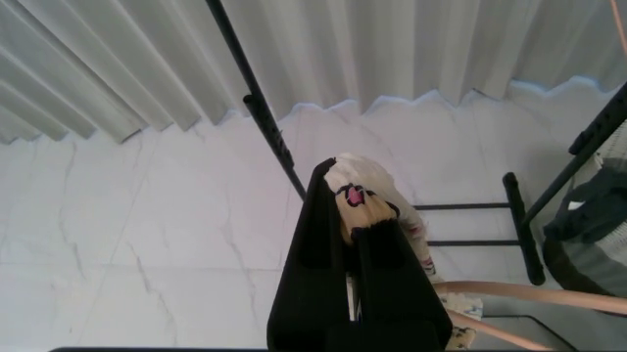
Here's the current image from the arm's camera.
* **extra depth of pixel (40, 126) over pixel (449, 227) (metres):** 0.62
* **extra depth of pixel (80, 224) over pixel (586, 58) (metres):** 0.31
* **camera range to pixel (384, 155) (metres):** 1.38
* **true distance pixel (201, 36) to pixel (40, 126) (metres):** 1.24
